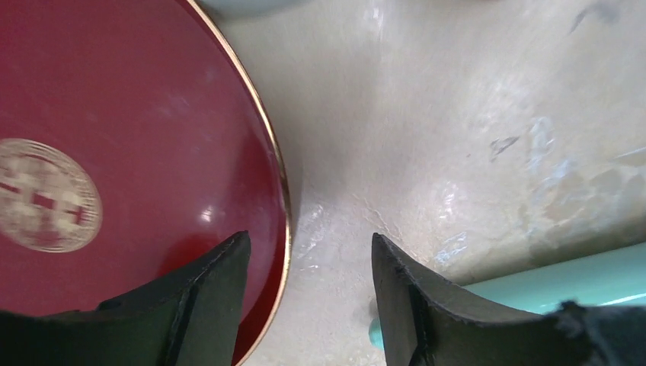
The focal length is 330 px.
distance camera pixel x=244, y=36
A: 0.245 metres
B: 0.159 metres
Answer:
B
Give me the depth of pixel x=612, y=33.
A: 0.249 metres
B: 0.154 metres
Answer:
B
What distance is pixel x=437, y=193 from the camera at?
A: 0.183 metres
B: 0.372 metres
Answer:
A
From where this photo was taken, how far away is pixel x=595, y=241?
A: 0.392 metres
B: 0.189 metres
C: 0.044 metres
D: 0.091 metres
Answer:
B
